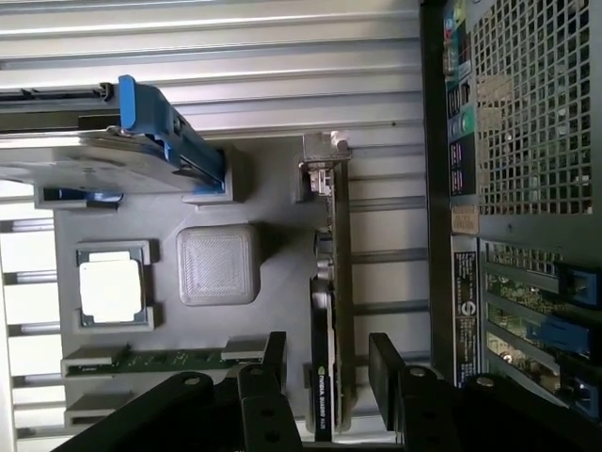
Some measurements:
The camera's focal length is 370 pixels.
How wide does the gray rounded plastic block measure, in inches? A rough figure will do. About 1 inch, judging by the image.
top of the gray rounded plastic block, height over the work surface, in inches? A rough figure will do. Its top is 6 inches up.
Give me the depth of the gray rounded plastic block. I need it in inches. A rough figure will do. Somewhere near 5 inches.
